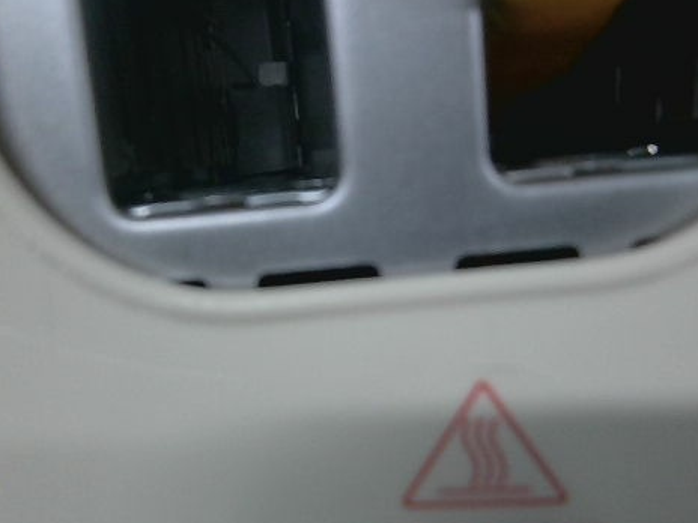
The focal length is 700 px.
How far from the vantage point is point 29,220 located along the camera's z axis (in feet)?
0.247

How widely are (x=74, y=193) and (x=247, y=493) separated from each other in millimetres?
39

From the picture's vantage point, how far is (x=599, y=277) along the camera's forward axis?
0.074 meters

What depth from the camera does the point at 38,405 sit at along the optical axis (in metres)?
0.077

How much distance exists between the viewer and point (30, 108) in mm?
76

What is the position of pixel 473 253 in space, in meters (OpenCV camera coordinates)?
(0.014, -0.001, 0.076)

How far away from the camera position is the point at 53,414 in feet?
0.254

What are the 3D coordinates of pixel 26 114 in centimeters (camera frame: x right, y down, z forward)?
(-3.5, -1.6, 7.6)

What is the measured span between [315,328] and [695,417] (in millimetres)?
42

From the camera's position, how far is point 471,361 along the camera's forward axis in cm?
7.5

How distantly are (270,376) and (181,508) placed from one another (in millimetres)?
19

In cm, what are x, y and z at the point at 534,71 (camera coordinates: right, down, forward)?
(2.5, -2.6, 9.5)

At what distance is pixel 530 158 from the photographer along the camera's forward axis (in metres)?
0.082

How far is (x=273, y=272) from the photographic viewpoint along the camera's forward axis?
0.078 m

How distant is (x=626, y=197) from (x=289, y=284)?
0.038m

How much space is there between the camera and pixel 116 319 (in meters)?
0.076
